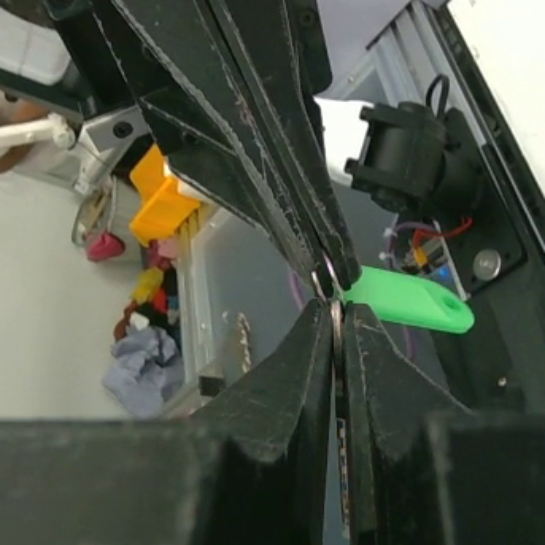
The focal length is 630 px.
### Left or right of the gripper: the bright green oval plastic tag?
Right.

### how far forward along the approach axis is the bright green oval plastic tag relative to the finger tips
0.7 cm.

